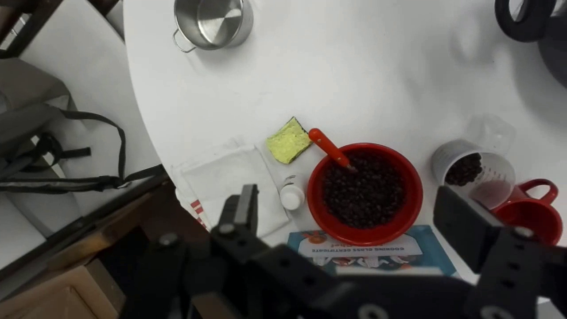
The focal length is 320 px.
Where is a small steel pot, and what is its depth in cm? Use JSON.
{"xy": [215, 21], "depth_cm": 49.4}
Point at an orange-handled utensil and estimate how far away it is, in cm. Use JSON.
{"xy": [320, 138], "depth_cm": 40.9}
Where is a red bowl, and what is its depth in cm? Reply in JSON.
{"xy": [374, 236], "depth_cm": 47.9}
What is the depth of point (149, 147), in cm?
75.2
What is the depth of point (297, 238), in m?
0.536
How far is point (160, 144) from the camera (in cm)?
57.8
